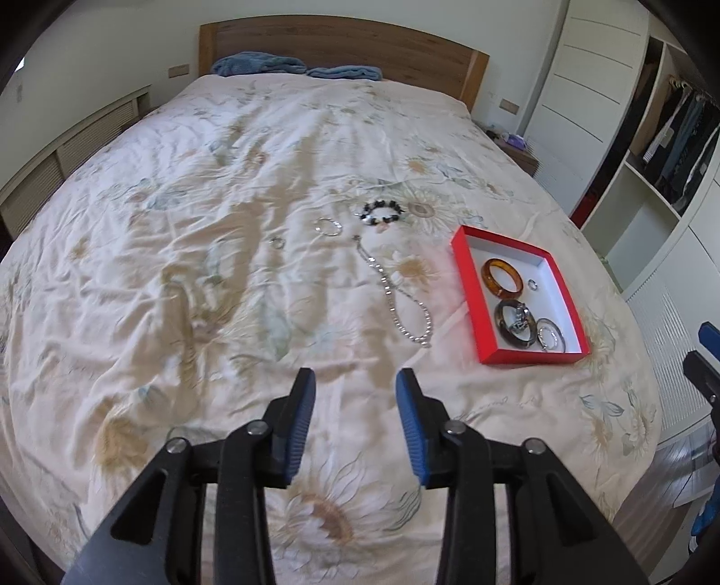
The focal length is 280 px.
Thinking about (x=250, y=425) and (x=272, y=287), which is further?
(x=272, y=287)

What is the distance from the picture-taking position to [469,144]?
0.863 m

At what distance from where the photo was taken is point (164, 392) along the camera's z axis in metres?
0.205

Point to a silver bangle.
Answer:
(551, 335)

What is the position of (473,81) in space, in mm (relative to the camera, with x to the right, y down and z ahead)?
(786, -1484, 1284)

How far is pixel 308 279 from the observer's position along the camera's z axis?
334 millimetres

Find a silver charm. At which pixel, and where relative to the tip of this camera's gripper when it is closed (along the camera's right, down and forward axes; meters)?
(515, 324), offset (0.220, -0.005, 0.205)

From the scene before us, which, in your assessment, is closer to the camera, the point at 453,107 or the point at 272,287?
the point at 272,287

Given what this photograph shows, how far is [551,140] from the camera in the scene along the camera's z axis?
128.6cm

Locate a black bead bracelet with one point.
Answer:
[383,213]

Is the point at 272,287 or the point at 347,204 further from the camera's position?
the point at 347,204

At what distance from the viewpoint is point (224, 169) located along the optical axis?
45.7 centimetres

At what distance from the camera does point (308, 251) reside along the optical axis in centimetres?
36.1

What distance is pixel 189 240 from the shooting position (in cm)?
31.2

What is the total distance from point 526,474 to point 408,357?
0.790ft

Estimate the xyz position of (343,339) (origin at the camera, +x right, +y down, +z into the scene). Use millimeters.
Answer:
(-14, 38, 288)

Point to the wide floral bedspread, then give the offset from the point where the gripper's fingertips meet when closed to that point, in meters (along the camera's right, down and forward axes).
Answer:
[225, 225], offset (-0.178, -0.140, 0.207)

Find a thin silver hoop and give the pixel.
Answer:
(329, 226)

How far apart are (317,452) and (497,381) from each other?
0.695ft

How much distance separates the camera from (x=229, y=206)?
0.355 m

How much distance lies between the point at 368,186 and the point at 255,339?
0.343m

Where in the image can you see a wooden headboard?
(342, 50)

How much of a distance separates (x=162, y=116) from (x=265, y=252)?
3.462 ft
